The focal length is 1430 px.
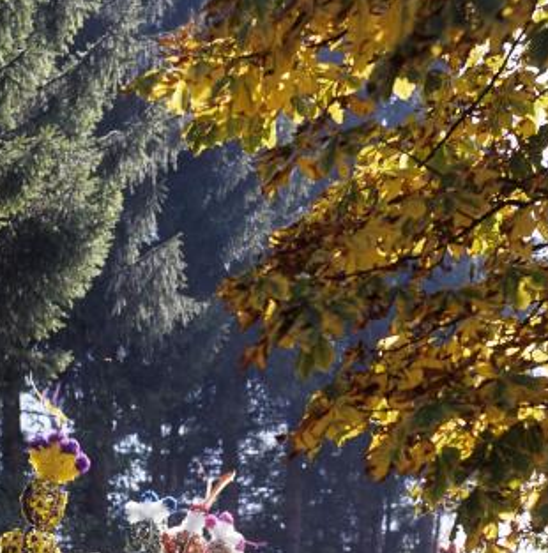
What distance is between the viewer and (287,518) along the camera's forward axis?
50174 millimetres

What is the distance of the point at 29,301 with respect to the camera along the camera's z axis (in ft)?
70.8

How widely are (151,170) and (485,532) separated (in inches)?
988

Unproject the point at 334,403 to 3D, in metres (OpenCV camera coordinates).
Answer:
(0.23, 0.48, 5.40)

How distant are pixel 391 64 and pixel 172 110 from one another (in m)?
1.54

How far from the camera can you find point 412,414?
4.83 m

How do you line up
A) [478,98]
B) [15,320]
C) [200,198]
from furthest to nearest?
[200,198]
[15,320]
[478,98]

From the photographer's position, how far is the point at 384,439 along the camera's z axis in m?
5.07

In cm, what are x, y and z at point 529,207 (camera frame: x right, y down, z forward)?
(97, -26, 548)

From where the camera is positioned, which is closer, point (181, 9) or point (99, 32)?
point (99, 32)

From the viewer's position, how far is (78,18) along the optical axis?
2120 cm

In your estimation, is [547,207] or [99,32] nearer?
[547,207]

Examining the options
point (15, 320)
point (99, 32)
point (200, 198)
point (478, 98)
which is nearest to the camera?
point (478, 98)

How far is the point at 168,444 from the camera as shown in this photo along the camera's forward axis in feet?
149

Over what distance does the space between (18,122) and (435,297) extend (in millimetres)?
17940

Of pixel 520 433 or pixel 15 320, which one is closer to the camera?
pixel 520 433

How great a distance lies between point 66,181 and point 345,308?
17411mm

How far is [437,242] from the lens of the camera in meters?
5.77

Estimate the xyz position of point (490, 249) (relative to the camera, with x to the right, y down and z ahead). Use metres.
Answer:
(0.90, -0.11, 5.94)

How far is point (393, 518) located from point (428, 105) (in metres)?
51.9

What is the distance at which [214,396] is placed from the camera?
159ft

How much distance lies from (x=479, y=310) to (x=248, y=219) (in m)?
36.3

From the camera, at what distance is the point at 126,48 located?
80.0 ft
